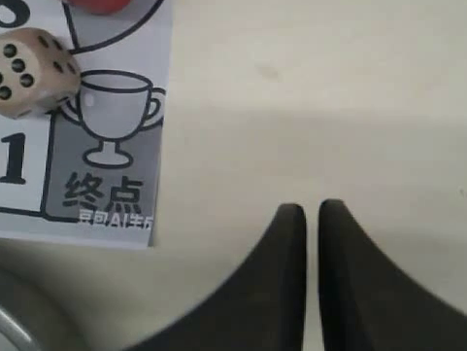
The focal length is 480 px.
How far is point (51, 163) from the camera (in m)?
0.215
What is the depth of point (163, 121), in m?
0.215
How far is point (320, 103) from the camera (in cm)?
21.4
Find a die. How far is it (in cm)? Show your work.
Pixel: (31, 74)
Endpoints: (19, 29), (37, 111)
Apparent size = sqrt((37 - 19)^2 + (111 - 29)^2) = 84 px
Actual size ≈ 3.2 cm
Depth = focal length * actual size / apparent size = 480 * 3.2 / 84 = 18.3 cm
